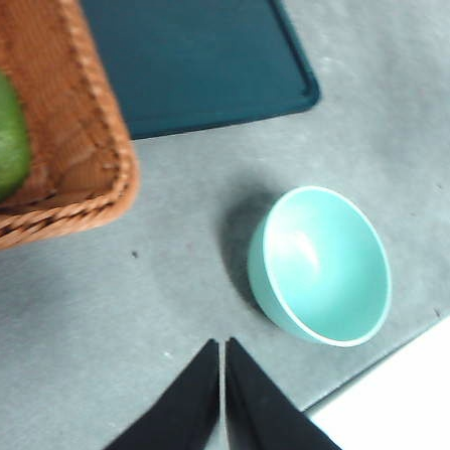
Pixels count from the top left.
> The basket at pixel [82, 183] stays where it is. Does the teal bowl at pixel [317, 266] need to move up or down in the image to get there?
up
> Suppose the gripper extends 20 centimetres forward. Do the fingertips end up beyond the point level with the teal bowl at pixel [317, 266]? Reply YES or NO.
NO
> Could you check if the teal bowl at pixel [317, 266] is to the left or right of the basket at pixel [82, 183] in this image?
right
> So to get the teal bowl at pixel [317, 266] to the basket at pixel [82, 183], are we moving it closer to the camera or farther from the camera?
closer
